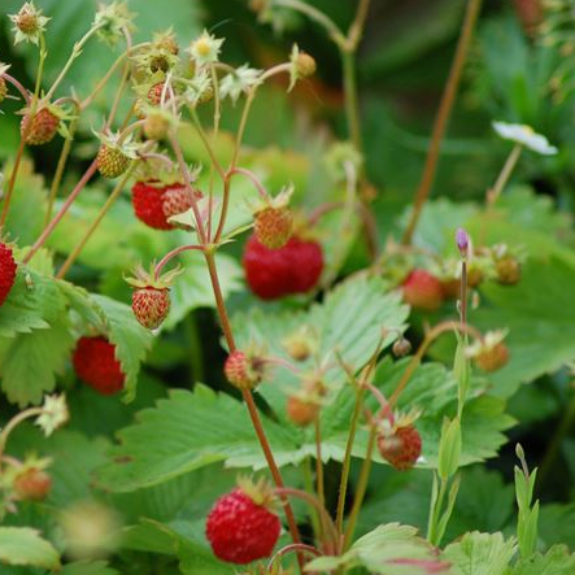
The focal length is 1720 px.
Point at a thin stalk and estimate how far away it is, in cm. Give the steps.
Pixel: (94, 225)
Opposite edges: (57, 278), (134, 165)
Apparent size = sqrt((134 - 57)**2 + (278 - 165)**2) = 137 px
Physical size ~ 2.8 cm
Depth = focal length * physical size / apparent size = 1720 * 2.8 / 137 = 35.2 cm
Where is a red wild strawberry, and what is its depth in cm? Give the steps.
Pixel: (243, 525)
Opposite edges: (229, 562), (258, 484)
Apparent size = sqrt((258 - 229)**2 + (562 - 484)**2) = 83 px
Physical size ~ 1.5 cm
Depth = focal length * physical size / apparent size = 1720 * 1.5 / 83 = 31.1 cm
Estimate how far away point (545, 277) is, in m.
0.43
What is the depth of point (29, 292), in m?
0.34
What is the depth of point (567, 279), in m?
0.43
